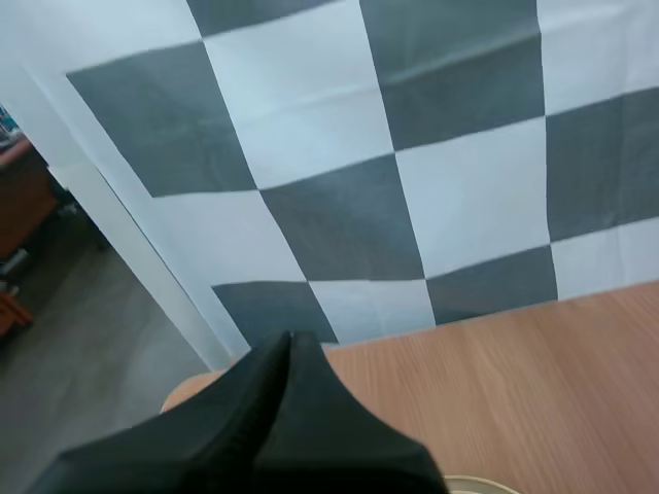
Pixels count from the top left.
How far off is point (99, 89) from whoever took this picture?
Its depth is about 404 mm.
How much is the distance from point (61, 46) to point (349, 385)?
About 474 mm apart.
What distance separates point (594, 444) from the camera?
Approximately 372 mm.
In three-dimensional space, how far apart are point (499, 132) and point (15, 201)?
Close to 3175 mm.
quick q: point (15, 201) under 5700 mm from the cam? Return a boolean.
True
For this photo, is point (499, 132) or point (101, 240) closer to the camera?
Point (499, 132) is nearer.
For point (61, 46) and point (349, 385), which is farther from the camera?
Point (349, 385), by depth.
